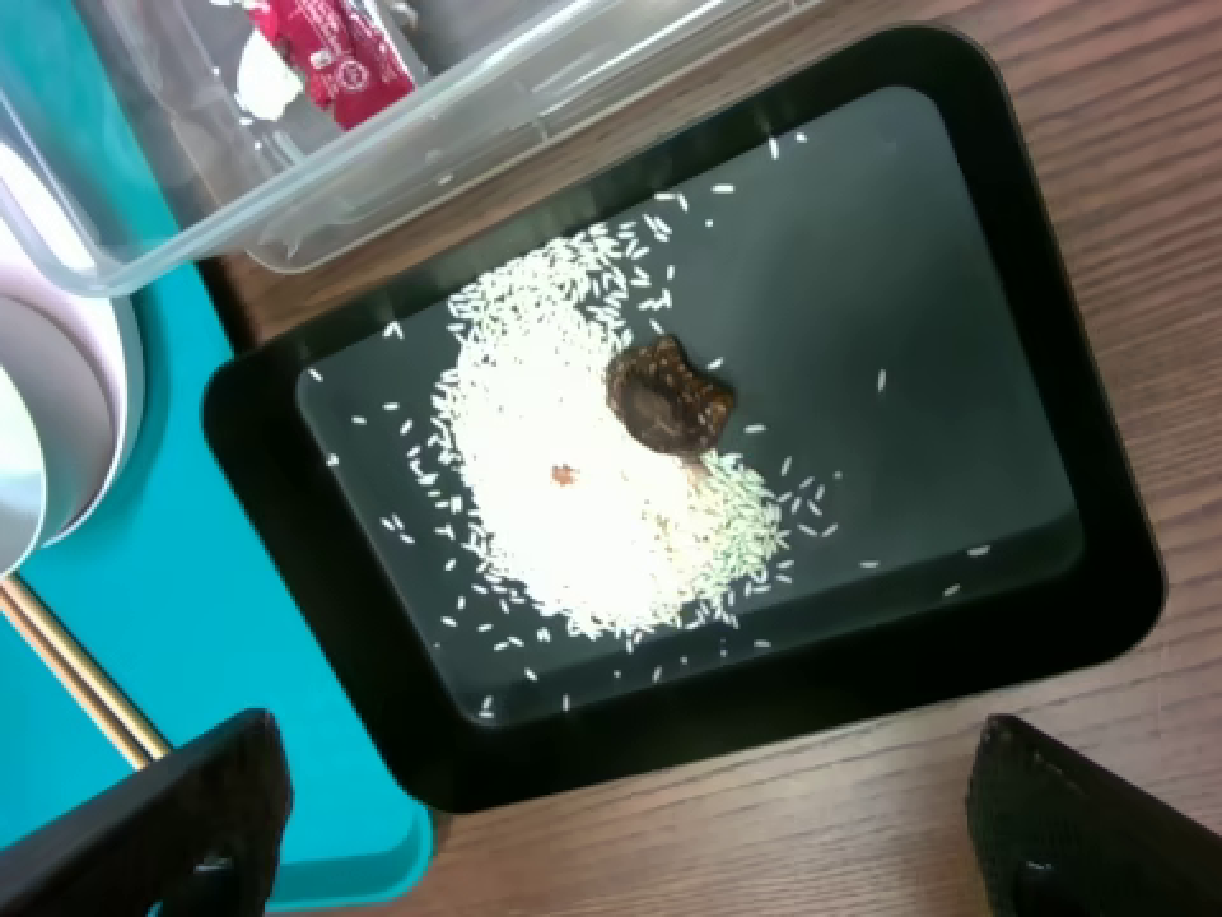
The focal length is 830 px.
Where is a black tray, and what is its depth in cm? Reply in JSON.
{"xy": [871, 266], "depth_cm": 25.7}
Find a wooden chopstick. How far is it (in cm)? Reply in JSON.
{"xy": [34, 622], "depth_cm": 38.2}
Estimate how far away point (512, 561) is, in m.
0.318
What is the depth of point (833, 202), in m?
0.254
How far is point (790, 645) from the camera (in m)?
0.302
